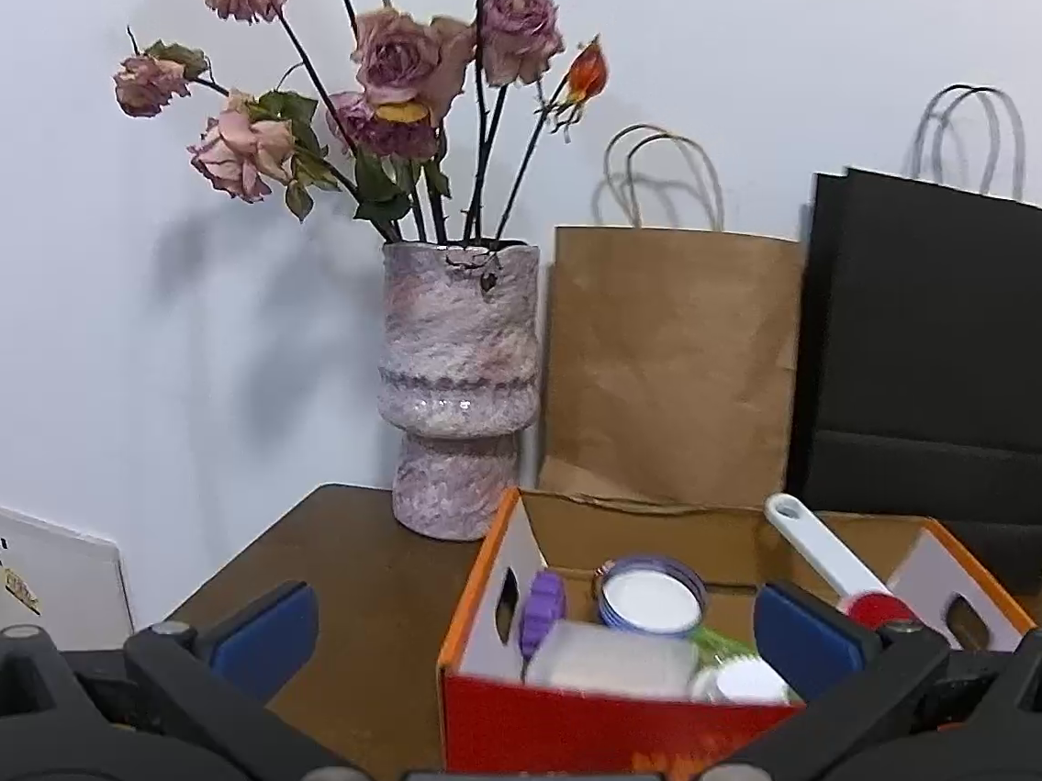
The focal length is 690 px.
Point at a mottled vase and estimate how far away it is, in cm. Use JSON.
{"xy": [462, 353], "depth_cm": 50.7}
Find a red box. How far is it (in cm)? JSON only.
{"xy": [503, 726], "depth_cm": 28.6}
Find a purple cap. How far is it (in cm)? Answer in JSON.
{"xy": [543, 606], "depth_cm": 38.6}
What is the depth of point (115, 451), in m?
0.746
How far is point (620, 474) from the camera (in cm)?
57.2
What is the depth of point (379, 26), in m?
0.365
